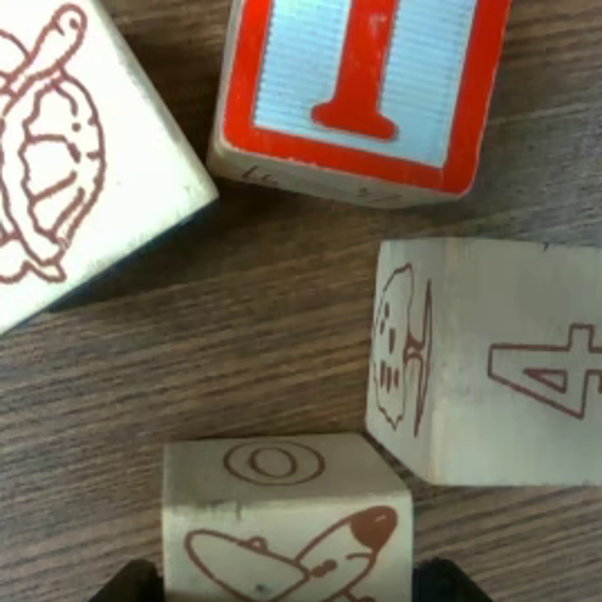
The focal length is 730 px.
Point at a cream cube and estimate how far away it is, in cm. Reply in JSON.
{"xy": [515, 321], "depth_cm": 8.7}
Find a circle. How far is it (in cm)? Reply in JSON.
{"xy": [267, 462], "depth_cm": 10.2}
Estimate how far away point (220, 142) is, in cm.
8.1
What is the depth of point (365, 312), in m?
0.115
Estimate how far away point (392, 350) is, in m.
0.103
